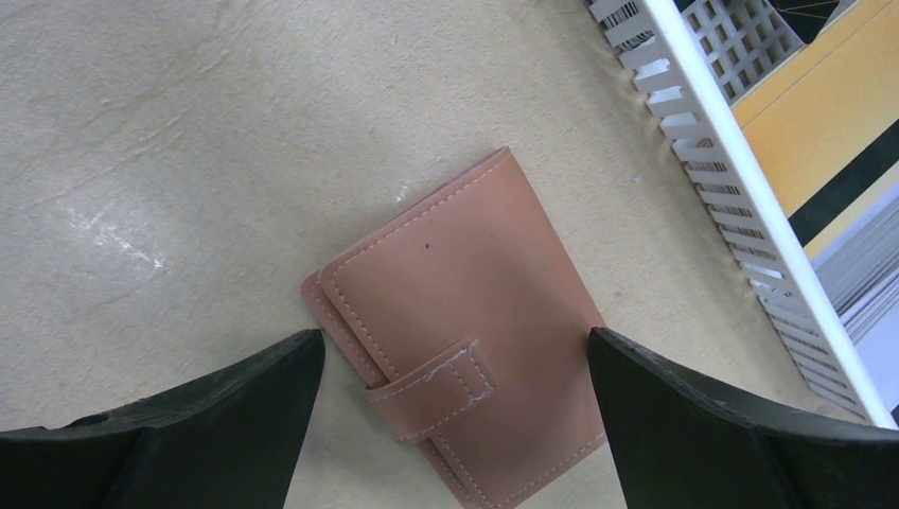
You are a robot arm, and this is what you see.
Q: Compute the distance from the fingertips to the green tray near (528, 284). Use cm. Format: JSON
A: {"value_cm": null}
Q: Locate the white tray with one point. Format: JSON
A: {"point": [733, 203]}
